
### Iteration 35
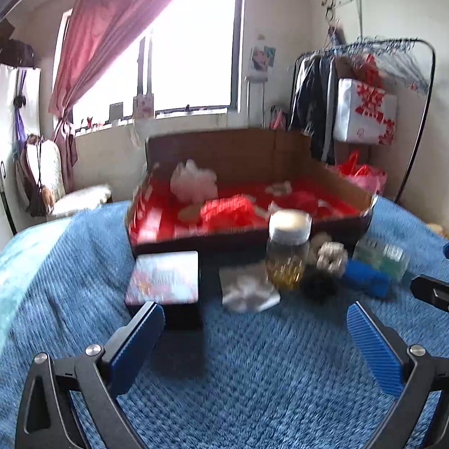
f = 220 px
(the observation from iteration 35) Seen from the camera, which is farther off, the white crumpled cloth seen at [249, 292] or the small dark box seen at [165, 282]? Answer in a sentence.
Of the white crumpled cloth seen at [249, 292] and the small dark box seen at [165, 282], the more distant from the viewpoint is the white crumpled cloth.

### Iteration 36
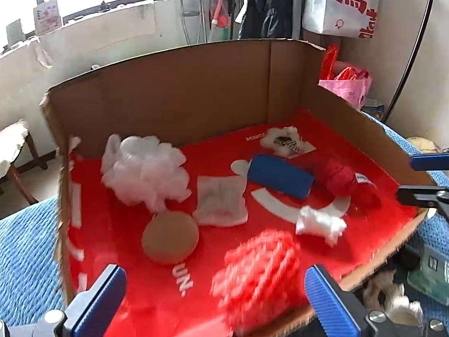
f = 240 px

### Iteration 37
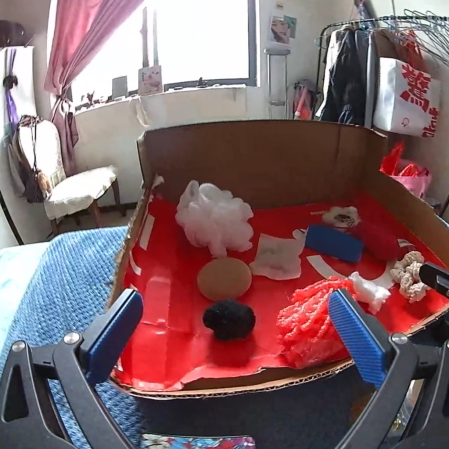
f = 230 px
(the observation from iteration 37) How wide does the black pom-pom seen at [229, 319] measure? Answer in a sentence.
The physical width of the black pom-pom seen at [229, 319] comes out to 0.038 m.
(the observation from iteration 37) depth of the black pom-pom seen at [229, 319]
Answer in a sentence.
Along the camera's viewing axis, the black pom-pom seen at [229, 319] is 0.163 m out.
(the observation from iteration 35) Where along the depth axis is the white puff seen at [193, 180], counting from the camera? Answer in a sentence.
The distance from the camera to the white puff seen at [193, 180] is 0.376 m.
